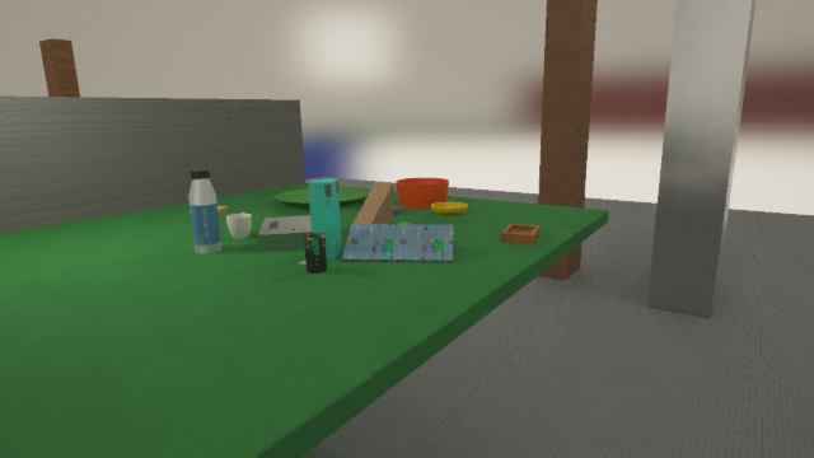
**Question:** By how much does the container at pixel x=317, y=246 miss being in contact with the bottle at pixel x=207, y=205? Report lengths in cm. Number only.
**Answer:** 21

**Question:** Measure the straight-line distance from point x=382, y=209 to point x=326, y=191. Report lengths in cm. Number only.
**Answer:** 22

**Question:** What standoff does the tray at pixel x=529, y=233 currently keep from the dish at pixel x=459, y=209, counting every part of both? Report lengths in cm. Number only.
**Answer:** 18

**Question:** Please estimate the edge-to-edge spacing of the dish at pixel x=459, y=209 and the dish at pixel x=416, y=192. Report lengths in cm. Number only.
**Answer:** 3

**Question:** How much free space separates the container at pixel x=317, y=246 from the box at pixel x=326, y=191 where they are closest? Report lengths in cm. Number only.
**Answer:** 4

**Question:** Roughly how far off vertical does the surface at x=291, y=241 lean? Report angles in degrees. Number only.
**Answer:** 0

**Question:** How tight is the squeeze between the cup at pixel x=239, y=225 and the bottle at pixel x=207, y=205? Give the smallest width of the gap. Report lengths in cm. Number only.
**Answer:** 6

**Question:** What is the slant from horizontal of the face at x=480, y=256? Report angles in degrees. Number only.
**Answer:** 0

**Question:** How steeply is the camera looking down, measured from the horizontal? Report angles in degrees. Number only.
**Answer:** 13

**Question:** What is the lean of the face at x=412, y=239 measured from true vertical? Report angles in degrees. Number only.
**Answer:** 66

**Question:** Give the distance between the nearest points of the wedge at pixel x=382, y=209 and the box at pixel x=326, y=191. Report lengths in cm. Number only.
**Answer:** 11

